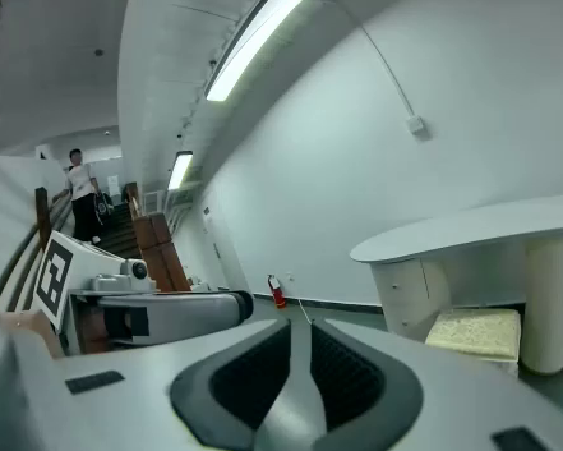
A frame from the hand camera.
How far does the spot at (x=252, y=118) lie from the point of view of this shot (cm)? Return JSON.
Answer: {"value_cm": 199.0}
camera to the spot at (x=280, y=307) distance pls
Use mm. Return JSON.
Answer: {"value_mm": 2309}
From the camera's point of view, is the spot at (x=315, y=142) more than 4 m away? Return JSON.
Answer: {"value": false}
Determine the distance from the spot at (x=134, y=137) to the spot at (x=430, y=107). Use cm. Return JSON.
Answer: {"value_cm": 271.1}
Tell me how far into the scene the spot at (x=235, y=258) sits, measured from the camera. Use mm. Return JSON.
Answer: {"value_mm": 3079}
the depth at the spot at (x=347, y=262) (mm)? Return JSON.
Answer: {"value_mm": 1564}
